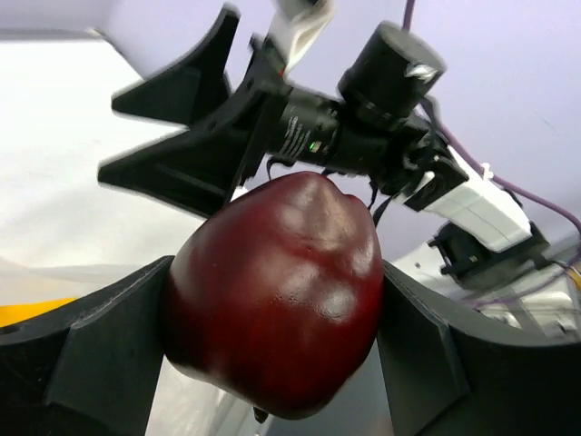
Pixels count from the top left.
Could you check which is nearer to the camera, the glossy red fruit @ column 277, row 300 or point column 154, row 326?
The glossy red fruit @ column 277, row 300.
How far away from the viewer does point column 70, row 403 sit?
About 7.5 cm.
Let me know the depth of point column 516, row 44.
About 56.4 cm.
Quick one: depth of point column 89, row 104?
About 70.8 cm.
